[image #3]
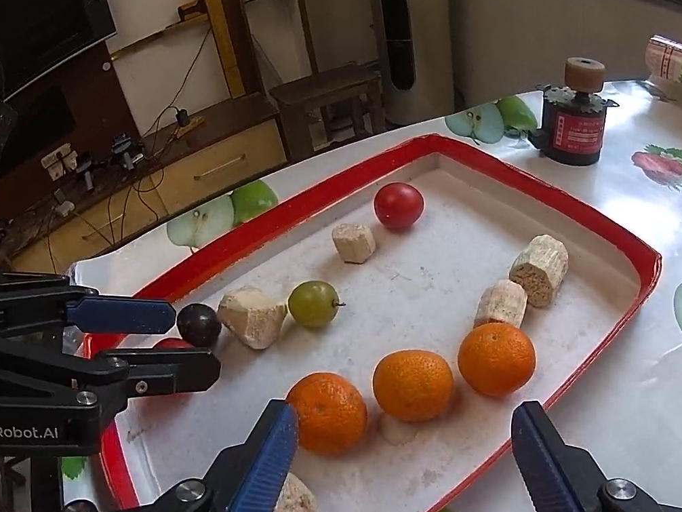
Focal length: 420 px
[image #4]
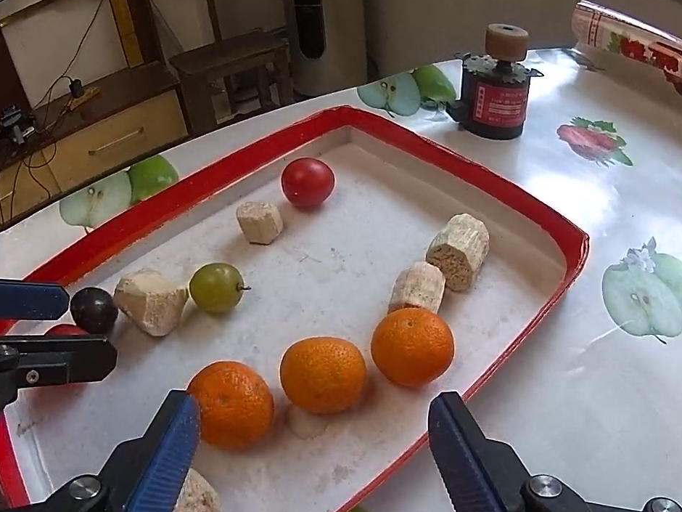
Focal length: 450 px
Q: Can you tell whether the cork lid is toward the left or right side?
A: Right
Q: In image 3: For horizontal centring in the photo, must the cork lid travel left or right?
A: Left
